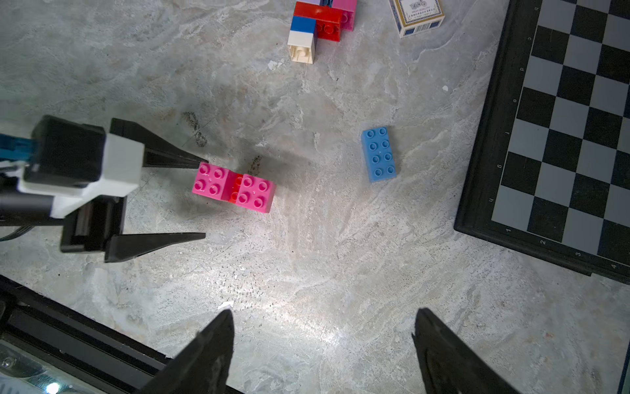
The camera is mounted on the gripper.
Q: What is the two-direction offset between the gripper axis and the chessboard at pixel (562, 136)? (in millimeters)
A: In the gripper's frame, pointing the fingers straight at the chessboard at pixel (562, 136) calls for a shift of 288 millimeters to the right and 27 millimeters up.
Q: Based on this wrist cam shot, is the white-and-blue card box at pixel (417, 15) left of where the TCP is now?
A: nope
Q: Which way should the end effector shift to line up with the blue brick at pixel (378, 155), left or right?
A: Hmm, right.
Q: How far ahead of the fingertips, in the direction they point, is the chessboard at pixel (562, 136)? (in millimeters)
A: 207 millimeters ahead.
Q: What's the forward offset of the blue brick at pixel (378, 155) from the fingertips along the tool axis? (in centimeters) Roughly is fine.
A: About 21 centimeters along the axis.
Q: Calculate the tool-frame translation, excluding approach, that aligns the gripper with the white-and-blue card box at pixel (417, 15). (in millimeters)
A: Shift 129 millimeters to the right and 157 millimeters up.
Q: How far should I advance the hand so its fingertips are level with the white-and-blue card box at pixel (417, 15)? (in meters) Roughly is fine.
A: Estimated 0.31 meters.
